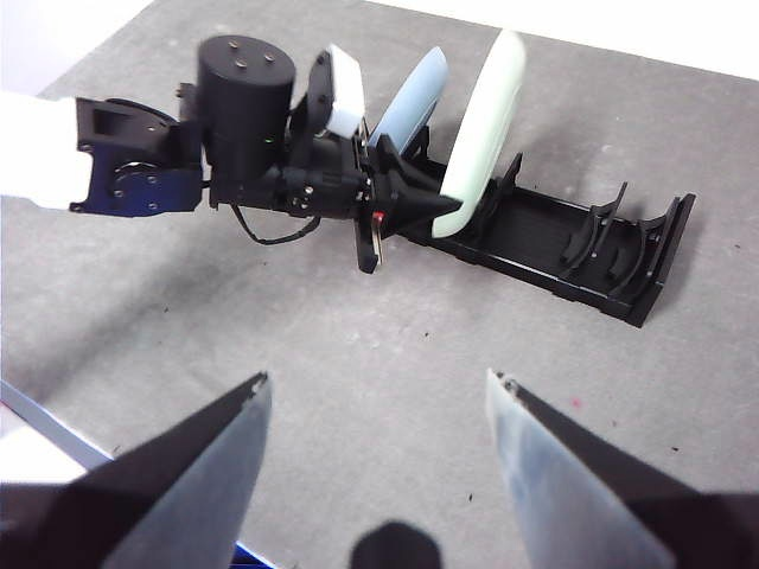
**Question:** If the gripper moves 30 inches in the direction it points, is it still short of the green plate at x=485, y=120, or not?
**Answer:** no

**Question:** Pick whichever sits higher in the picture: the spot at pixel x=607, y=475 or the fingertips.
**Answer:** the fingertips

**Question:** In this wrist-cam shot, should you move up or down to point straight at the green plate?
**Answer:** up

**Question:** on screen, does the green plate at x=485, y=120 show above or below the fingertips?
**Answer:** above

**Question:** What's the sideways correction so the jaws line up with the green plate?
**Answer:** 3.1 inches right

